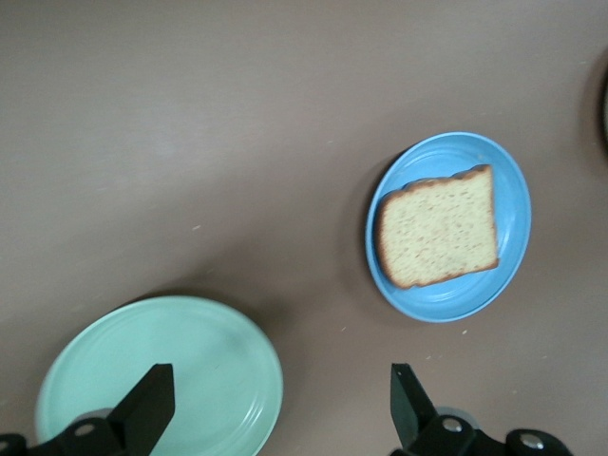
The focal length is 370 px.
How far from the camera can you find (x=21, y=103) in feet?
0.928

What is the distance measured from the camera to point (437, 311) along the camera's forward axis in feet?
1.323

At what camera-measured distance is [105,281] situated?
0.319m

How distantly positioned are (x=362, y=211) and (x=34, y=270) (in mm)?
298

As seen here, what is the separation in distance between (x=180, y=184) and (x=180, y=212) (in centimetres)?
2.4

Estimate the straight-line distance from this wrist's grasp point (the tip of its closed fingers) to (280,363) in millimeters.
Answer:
228

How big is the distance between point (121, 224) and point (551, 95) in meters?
0.481

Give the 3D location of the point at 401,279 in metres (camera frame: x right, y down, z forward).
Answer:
(0.096, 0.049, 0.375)

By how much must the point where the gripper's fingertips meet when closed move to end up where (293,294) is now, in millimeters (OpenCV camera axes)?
(-4, 1, 207)

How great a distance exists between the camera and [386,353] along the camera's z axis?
41.4cm

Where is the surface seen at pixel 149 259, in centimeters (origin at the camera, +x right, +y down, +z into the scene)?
(-14.0, 2.5, 32.7)

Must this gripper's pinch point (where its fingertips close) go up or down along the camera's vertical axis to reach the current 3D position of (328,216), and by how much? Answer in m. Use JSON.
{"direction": "up", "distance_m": 0.078}

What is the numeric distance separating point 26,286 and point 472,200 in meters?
0.424

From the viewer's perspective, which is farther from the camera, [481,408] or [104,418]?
[481,408]

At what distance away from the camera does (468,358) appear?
0.449 metres

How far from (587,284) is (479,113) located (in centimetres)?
28.6

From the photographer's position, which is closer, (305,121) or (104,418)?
(104,418)

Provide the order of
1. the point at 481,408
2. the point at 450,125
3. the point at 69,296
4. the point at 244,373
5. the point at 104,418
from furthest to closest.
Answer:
the point at 481,408
the point at 450,125
the point at 244,373
the point at 69,296
the point at 104,418

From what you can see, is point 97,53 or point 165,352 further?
point 165,352

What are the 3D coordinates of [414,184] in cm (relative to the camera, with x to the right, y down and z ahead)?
(10.8, -4.8, 37.0)

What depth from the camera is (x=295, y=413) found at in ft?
1.288

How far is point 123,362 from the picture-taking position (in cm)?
32.5

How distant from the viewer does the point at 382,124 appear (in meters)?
0.370

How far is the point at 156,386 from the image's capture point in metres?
0.133

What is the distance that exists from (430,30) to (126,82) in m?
0.293

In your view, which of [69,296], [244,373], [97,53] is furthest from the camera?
[244,373]

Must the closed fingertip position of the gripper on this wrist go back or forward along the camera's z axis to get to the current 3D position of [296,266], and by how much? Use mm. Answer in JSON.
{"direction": "forward", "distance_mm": 203}
